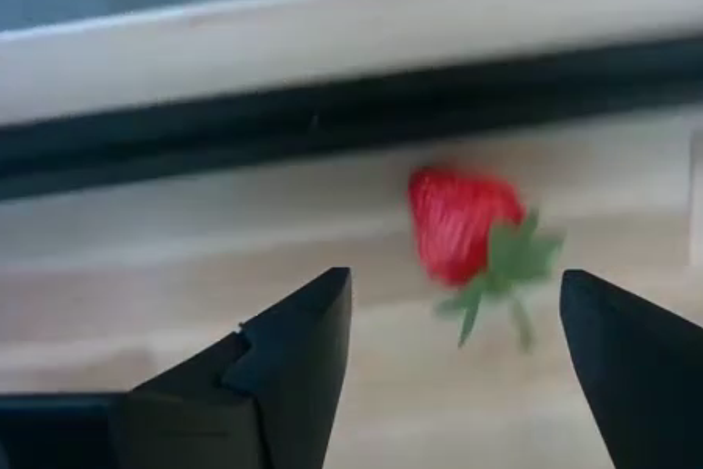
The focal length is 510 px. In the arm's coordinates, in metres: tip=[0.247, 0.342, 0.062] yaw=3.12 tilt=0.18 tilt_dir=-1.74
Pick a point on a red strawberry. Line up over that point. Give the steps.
Red strawberry: at (481, 252)
Where the gripper would land: (438, 227)
Offset right in the image ≈ 0.015 m
Offset up in the image ≈ -0.011 m
Image right, in the arm's axes = (cos(yaw), sin(yaw)) = (cos(3.12), sin(3.12)) = (-1.000, 0.022)
Image up, in the arm's axes = (-sin(yaw), cos(yaw)) = (-0.022, -1.000)
Move = offset right × image right + offset up × image up = 0.015 × (-1.000, 0.022) + (-0.011) × (-0.022, -1.000) = (-0.015, 0.011) m
Target = tip + move = (0.247, 0.342) + (-0.015, 0.011) = (0.232, 0.353) m
Length of the move = √((-0.015)² + 0.011²) = 0.019 m
Lined up already (within 0.02 m)? 0.019 < 0.02, so yes
